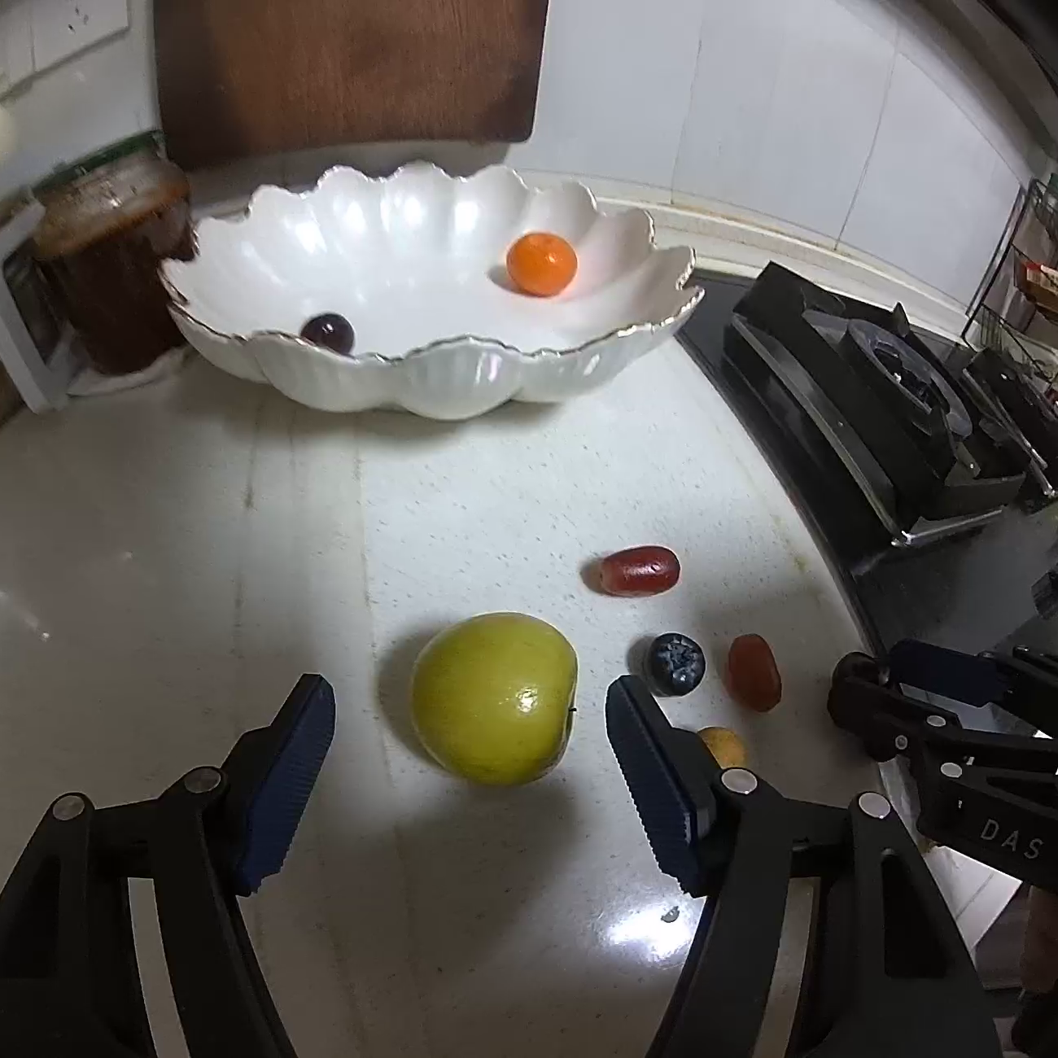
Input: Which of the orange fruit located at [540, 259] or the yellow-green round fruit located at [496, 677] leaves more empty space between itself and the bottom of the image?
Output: the orange fruit
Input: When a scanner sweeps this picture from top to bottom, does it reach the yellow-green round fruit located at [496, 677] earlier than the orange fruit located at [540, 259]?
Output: no
